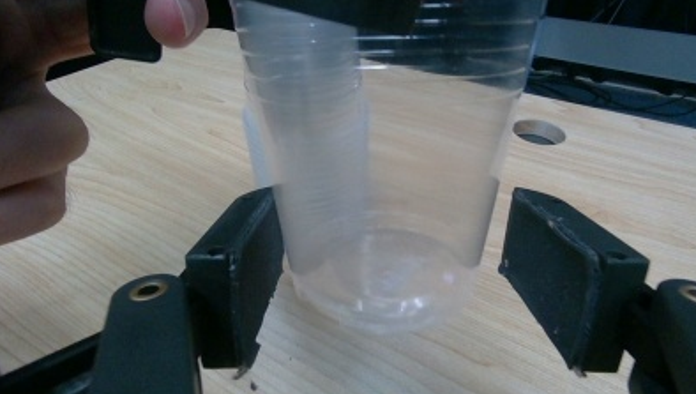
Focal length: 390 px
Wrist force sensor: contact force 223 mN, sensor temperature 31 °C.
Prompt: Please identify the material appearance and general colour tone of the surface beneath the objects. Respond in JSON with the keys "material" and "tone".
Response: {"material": "wood grain", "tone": "light"}

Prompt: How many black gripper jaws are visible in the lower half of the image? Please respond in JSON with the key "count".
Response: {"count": 2}

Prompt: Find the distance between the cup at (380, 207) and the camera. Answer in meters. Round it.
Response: 0.07

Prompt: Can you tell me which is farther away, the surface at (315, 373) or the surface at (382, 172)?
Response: surface at (315, 373)

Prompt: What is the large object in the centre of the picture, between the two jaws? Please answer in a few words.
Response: A clear plastic cup

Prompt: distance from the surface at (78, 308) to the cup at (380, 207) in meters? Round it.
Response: 0.23

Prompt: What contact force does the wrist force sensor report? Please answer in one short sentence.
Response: The wrist force sensor reports a contact force of 223 mN.

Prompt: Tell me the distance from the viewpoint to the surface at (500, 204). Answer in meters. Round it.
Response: 0.29

